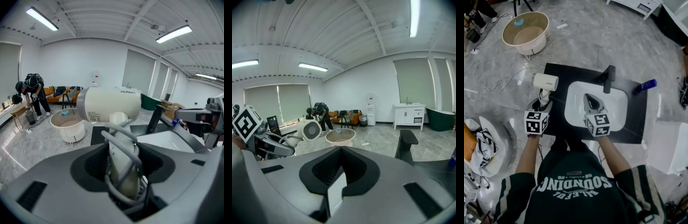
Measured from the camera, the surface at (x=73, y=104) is 6.9 feet away.
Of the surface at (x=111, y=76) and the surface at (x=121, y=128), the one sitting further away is the surface at (x=111, y=76).
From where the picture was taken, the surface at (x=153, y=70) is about 8.2 feet away.
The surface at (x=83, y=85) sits 8.3 feet from the camera.
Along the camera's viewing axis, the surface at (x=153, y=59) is 7.3 feet out.
